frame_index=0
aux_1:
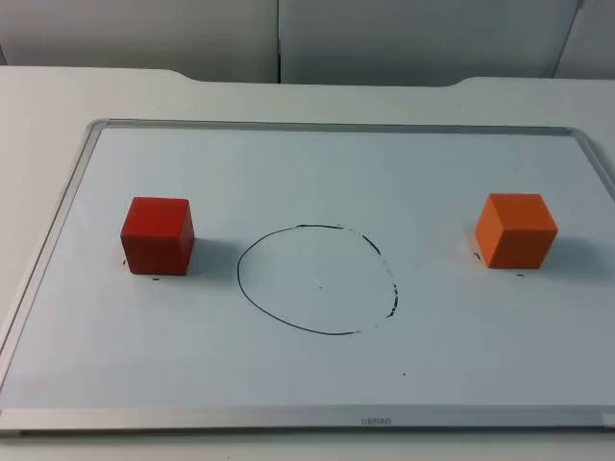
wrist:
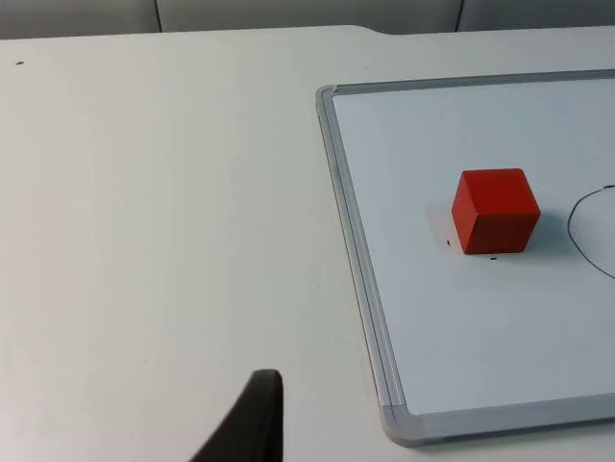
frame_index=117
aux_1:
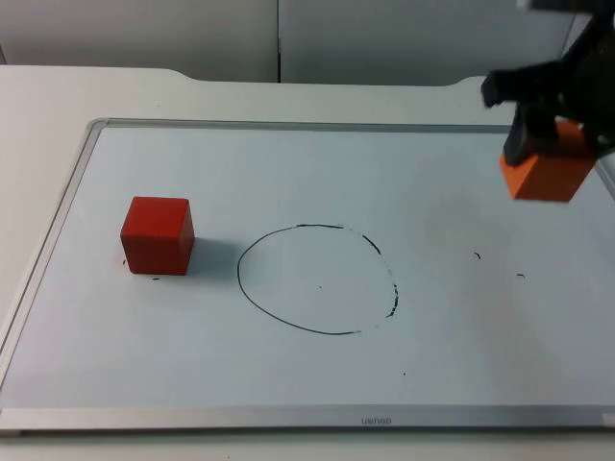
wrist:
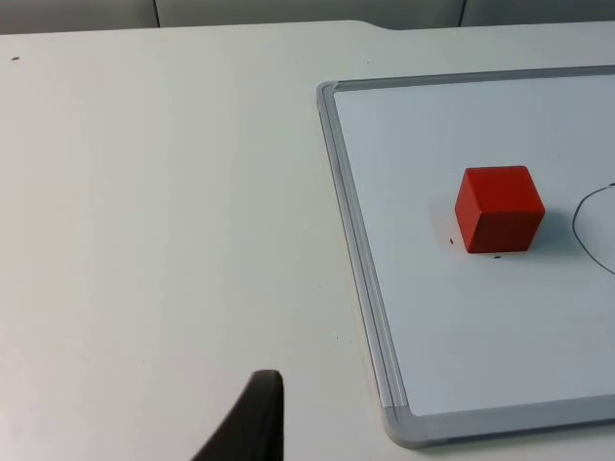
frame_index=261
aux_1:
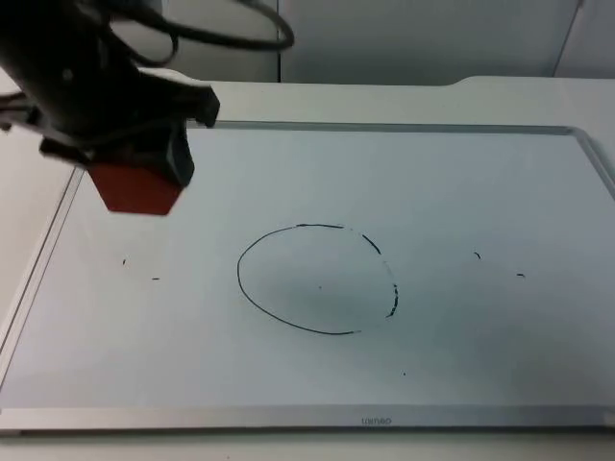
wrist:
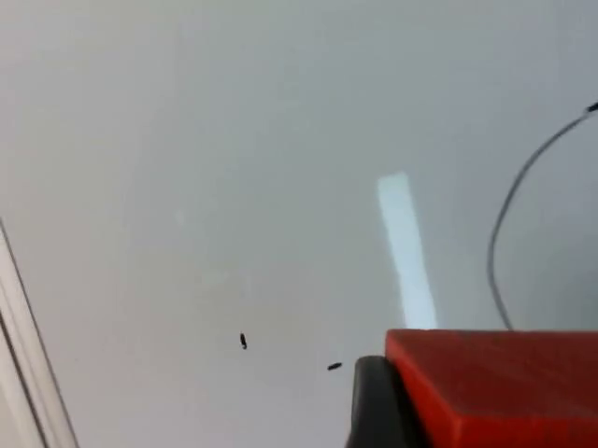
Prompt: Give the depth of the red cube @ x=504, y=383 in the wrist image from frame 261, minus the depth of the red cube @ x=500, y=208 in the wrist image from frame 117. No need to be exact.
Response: -35 centimeters

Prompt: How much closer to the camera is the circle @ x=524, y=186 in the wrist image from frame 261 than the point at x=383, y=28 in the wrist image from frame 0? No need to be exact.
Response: 54 centimeters

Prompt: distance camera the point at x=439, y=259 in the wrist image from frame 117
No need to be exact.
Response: 48 centimeters

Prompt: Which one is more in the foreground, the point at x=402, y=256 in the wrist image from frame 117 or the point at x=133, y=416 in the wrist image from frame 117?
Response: the point at x=133, y=416 in the wrist image from frame 117

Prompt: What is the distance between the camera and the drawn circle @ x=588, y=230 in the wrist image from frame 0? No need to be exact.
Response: 50 centimeters

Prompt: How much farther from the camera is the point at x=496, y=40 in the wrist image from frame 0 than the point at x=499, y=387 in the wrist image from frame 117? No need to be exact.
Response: 31 centimeters

